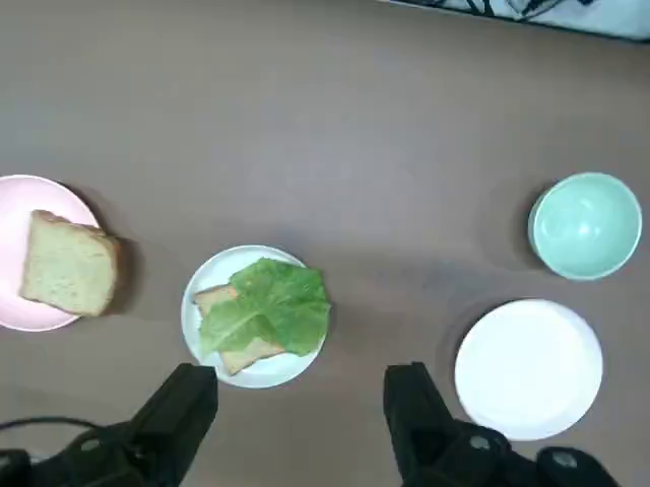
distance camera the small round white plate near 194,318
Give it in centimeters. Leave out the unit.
49.9
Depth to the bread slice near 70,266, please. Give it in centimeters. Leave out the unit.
46.7
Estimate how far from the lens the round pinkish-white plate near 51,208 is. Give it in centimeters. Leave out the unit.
50.0
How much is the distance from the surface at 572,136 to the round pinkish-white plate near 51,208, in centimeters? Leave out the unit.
66.2
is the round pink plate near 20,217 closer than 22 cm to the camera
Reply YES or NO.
NO.
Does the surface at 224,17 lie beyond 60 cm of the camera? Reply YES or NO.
NO.
